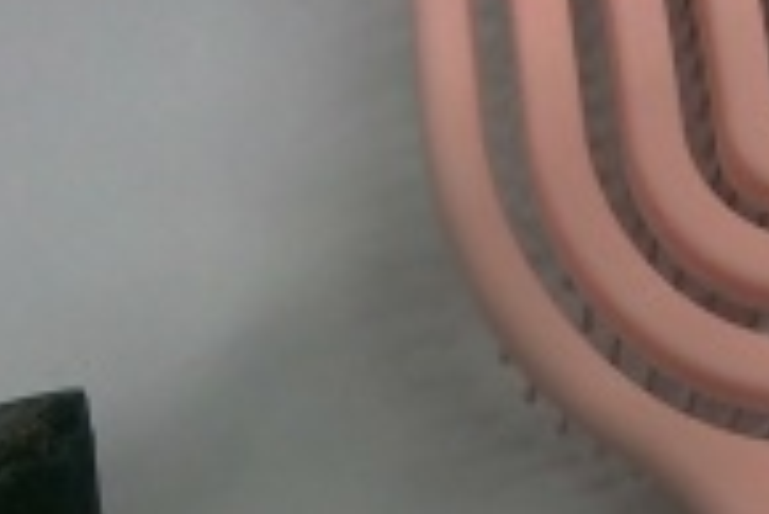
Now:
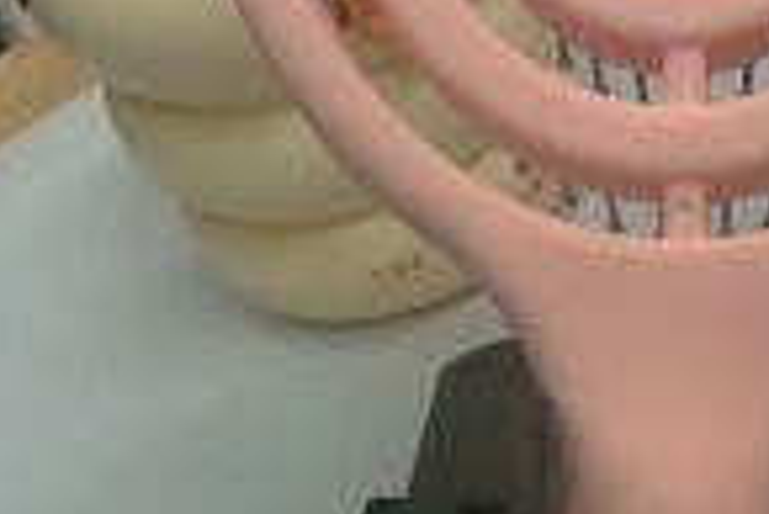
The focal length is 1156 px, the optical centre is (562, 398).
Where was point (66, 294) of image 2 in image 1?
out of view
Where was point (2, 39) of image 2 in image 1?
out of view
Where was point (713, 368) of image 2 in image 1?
moved
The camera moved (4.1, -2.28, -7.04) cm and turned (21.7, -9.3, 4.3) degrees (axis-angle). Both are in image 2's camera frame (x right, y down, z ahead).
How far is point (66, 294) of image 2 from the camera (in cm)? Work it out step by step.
Same point in image 1: out of view, so can't triangulate
Depth ~ 30.9 cm
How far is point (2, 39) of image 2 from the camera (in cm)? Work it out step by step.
Same point in image 1: out of view, so can't triangulate
Depth ~ 158.5 cm
